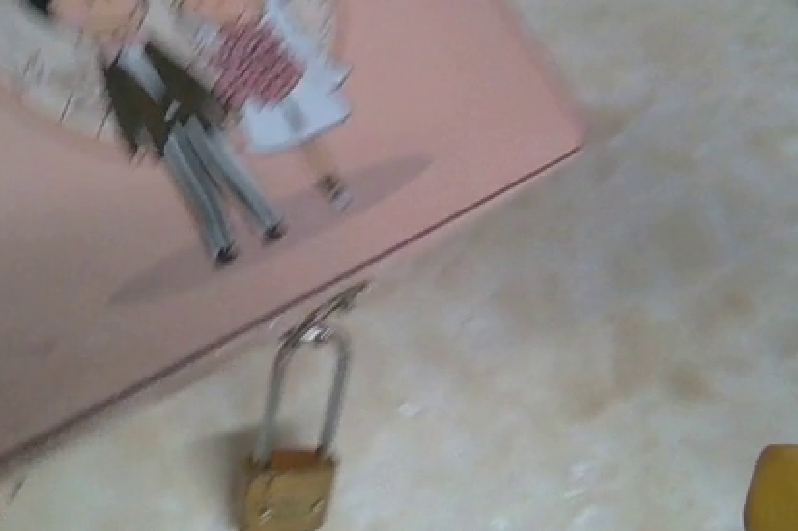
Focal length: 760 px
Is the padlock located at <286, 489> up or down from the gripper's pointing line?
down

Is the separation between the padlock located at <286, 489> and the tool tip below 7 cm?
no

